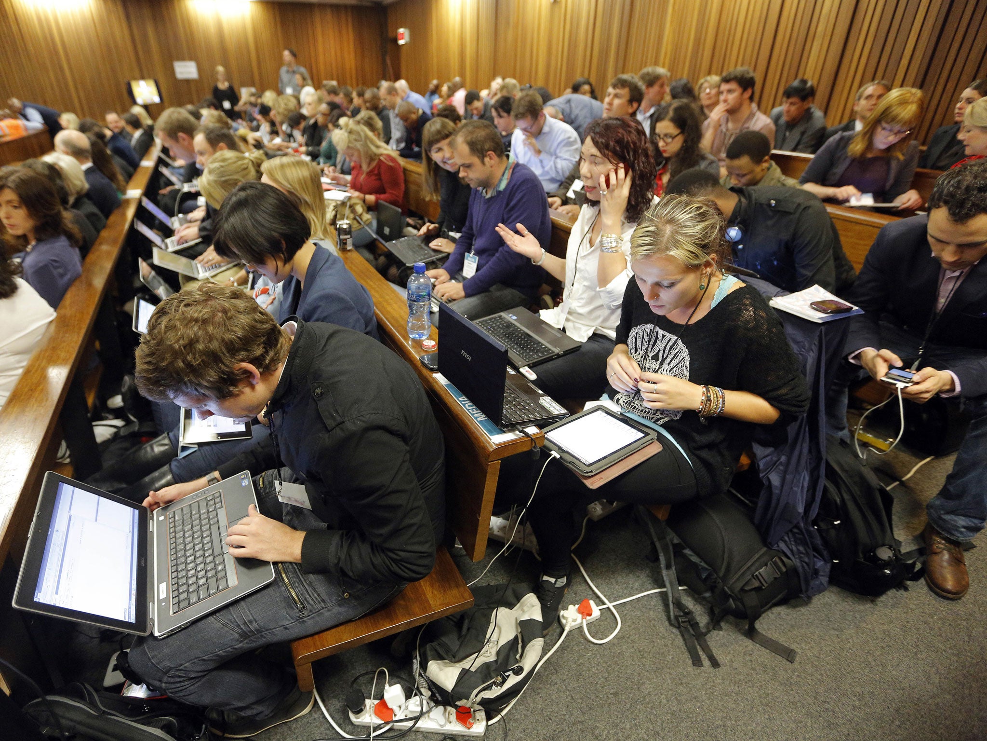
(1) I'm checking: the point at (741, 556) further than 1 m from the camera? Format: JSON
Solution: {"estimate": true}
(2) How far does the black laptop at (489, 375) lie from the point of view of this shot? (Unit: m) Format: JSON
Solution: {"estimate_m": 1.14}
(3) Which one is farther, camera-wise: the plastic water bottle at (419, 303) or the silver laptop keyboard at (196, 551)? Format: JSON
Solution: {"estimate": "plastic water bottle"}
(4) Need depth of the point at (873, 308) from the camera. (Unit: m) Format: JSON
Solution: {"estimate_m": 1.81}
